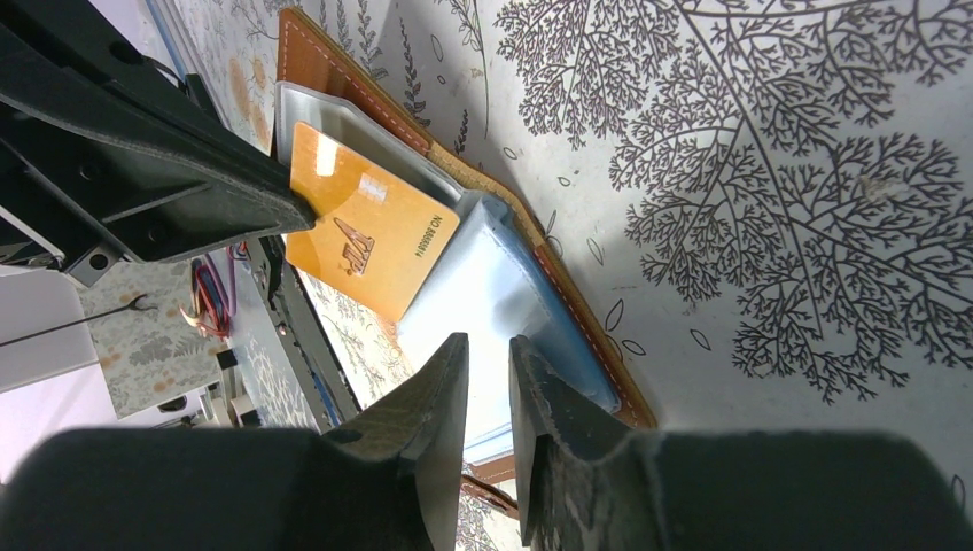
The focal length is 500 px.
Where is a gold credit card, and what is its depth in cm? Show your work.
Location: (373, 246)
Edges: (295, 191), (429, 270)
Size in the image = √((429 − 295)² + (270 − 191)²) = 156 px
Real size ≈ 5.1 cm
Depth = focal length × real size / size in the image = 500 × 5.1 / 156 = 16.3 cm
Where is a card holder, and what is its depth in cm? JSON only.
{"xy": [316, 66], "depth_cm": 14.3}
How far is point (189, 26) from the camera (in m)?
0.398
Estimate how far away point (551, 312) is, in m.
0.135
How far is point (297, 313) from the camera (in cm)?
37.8
